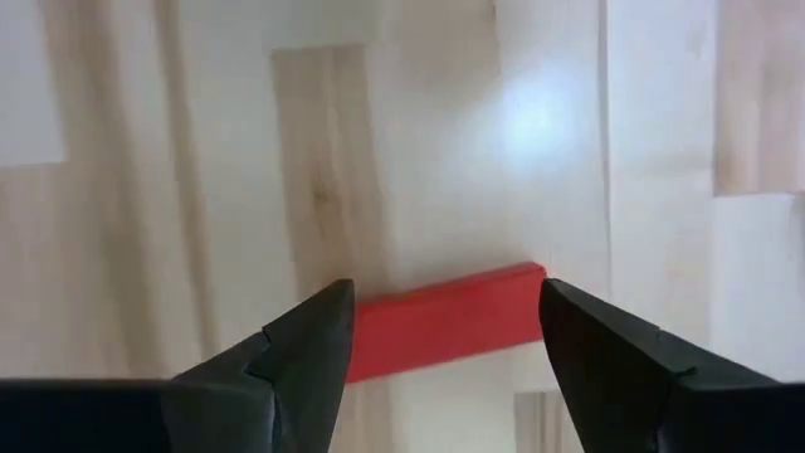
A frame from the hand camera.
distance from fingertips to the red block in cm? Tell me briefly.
Distance is 4.8 cm.
